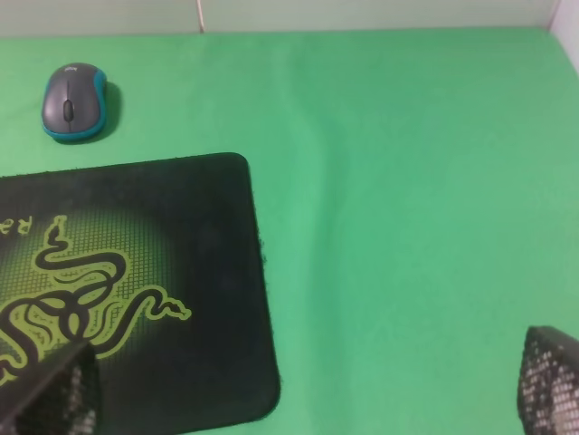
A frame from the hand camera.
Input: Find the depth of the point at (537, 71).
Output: 0.598 meters
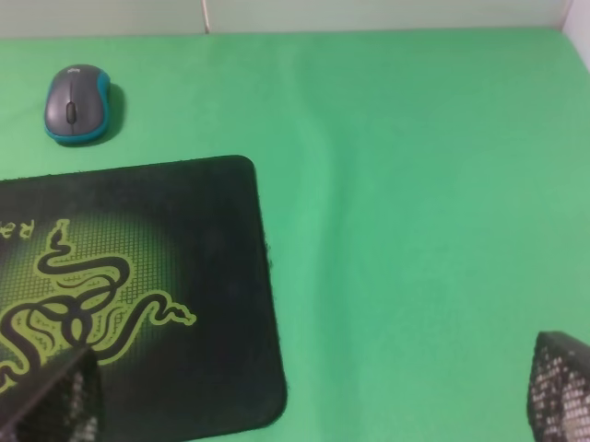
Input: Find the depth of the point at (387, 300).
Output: 0.415 meters
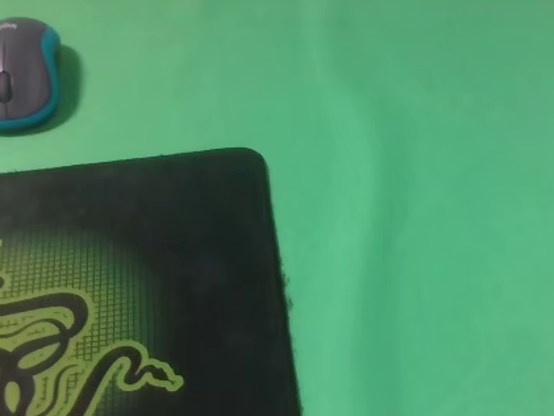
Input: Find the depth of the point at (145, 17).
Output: 0.621 meters
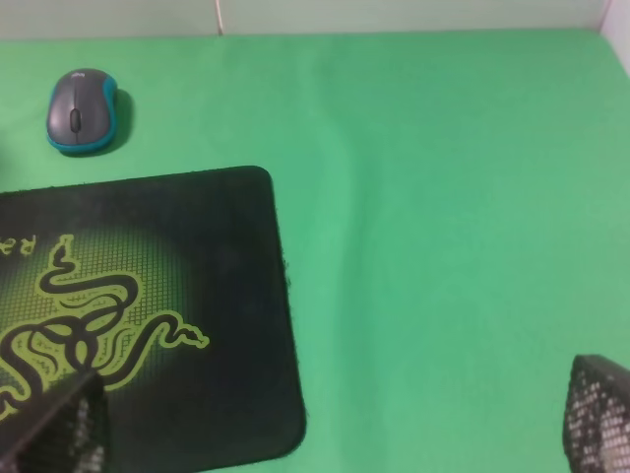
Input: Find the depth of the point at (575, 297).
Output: 0.429 meters
